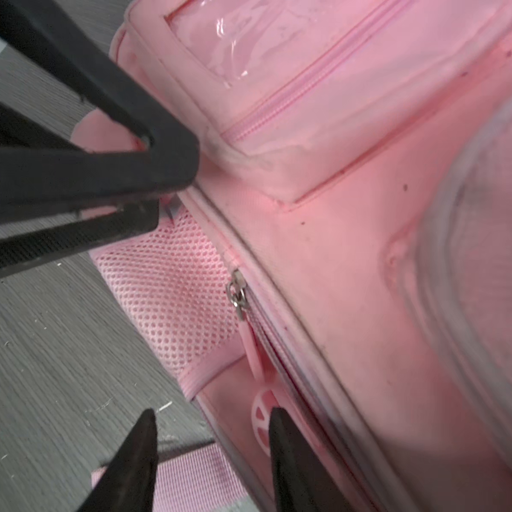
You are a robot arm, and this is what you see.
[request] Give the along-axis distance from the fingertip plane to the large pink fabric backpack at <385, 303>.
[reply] 1.4cm
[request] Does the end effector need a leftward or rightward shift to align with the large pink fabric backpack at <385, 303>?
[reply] right
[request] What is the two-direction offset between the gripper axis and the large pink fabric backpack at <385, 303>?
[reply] right: 5.5cm and up: 3.4cm
